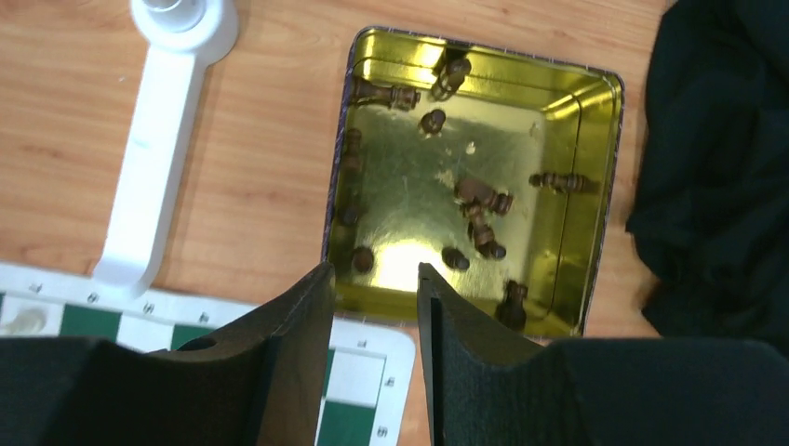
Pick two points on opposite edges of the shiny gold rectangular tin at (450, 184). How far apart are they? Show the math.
Real span ≈ 18.0 cm
Edge pixels: (334, 167), (607, 208)
Span in pixels = √((607 - 334)² + (208 - 167)²) = 276 px
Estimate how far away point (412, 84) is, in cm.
28.2
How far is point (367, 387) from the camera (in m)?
0.289
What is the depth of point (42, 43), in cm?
26.0
